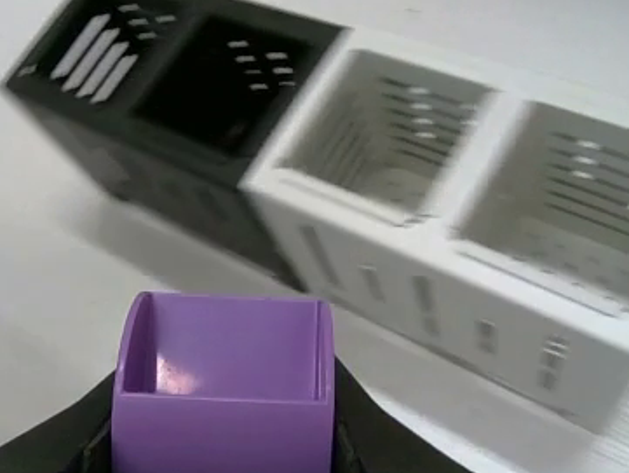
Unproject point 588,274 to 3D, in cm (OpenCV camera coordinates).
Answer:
(14.8, 2.1, 38.1)

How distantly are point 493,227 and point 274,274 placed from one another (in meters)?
0.15

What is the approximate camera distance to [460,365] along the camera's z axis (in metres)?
0.40

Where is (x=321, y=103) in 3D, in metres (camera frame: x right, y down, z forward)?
(0.003, -0.065, 0.345)

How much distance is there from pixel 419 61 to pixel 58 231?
0.32 meters

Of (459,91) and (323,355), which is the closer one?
(323,355)

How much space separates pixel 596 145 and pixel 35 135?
44.6 cm

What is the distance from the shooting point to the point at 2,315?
49.4cm

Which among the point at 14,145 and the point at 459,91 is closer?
the point at 459,91

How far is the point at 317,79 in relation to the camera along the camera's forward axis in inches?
13.75

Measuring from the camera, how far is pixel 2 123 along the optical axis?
1.937 ft

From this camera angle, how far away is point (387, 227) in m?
0.30

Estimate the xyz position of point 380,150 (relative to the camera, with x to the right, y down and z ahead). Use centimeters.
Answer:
(4.0, -5.1, 42.6)

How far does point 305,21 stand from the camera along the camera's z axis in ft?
1.21

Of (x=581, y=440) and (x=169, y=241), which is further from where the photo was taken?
(x=169, y=241)

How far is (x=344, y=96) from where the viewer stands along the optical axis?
36.1 centimetres

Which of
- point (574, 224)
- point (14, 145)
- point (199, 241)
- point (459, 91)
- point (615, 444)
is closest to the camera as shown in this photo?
point (459, 91)

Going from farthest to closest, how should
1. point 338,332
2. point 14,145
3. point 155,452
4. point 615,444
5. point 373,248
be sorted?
point 14,145, point 338,332, point 615,444, point 373,248, point 155,452

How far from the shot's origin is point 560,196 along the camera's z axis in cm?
36.8

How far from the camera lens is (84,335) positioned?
0.47 metres

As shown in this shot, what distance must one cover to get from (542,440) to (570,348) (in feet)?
0.36

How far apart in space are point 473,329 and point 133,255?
26.4 cm

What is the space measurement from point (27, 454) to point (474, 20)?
0.49 meters
